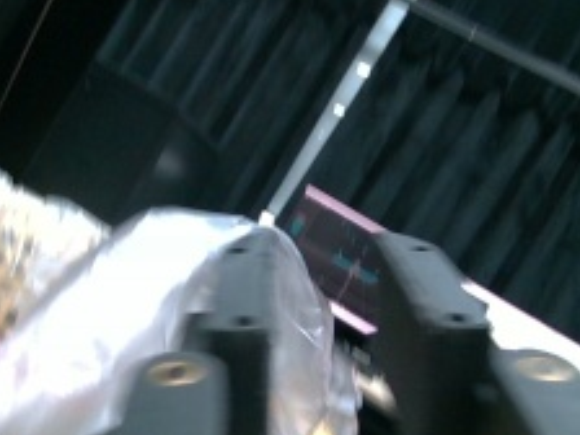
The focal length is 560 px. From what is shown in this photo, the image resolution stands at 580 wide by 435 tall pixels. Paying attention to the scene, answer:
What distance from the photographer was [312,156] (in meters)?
2.308

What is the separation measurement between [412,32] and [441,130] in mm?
427

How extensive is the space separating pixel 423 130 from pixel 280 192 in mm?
623

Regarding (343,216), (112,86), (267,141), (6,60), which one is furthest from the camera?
(267,141)

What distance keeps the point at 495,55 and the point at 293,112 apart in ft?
2.734

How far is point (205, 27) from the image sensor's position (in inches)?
97.35

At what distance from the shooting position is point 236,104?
2.407 metres

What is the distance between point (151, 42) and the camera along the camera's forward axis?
2478 mm

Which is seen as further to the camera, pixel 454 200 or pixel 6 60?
pixel 454 200

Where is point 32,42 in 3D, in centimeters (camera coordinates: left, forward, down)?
(67.7, 148.4, -45.9)

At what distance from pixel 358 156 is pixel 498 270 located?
0.709 meters

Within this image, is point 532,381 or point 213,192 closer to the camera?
point 532,381

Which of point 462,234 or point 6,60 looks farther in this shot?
point 462,234

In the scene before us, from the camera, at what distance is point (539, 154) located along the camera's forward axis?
7.356 feet

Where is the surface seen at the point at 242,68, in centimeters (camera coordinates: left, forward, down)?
(20.5, 243.2, -63.3)

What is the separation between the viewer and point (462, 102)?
230.3 cm

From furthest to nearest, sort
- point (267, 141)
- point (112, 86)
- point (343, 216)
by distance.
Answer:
point (267, 141)
point (343, 216)
point (112, 86)

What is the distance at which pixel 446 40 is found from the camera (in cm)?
232.2

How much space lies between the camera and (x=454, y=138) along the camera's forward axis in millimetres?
2277

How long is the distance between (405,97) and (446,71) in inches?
7.78

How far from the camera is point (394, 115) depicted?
2.304 meters

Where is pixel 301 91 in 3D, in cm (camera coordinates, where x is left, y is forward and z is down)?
(-4.8, 239.2, -52.4)

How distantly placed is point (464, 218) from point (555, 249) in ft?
1.208
